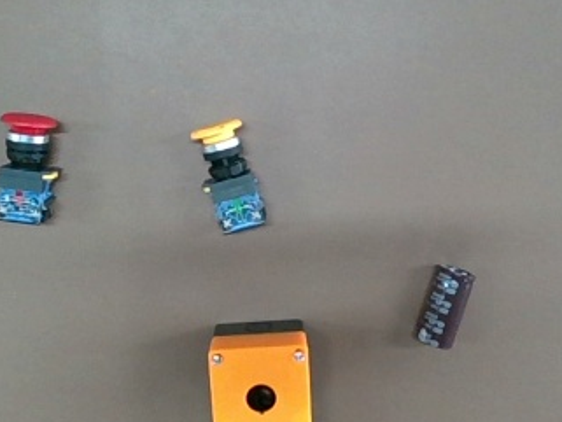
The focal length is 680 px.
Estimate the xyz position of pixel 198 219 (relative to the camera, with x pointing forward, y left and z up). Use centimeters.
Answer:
(53.2, 6.4, -0.7)

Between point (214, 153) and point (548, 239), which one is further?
point (548, 239)

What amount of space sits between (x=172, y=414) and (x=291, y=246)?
0.566 ft

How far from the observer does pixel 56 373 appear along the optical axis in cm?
54.9

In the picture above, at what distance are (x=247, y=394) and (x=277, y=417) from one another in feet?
0.091

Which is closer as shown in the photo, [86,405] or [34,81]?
[34,81]

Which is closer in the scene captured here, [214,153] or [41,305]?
[214,153]

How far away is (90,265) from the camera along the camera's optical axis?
536mm

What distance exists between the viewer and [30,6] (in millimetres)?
504

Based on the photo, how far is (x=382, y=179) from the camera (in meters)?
0.530

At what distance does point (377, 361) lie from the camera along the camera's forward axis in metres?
0.555

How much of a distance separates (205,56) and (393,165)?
16.5 centimetres

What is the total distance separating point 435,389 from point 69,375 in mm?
302

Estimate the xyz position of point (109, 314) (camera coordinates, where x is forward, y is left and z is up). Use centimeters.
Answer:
(54.2, 13.7, -8.3)

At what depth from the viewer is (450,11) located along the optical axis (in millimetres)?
511

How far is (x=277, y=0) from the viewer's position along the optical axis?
50.7cm

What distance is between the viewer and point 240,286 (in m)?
0.541

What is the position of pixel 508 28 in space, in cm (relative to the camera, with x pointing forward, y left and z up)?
(51.4, -17.3, 13.8)

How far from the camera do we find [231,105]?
51.9 cm

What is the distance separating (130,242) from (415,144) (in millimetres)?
235

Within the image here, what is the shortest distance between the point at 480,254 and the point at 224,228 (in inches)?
8.14
